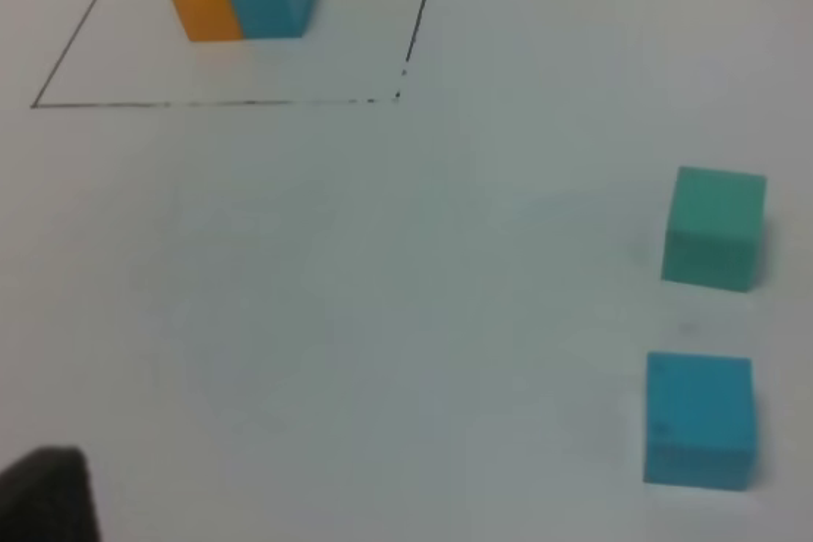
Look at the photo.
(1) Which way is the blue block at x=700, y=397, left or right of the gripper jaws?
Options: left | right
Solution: right
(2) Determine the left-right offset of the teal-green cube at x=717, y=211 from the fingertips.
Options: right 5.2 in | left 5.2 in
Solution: right 5.2 in
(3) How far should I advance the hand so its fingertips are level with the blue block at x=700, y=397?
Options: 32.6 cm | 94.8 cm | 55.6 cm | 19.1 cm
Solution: 19.1 cm
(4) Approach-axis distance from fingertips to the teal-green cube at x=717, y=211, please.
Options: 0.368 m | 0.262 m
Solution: 0.262 m
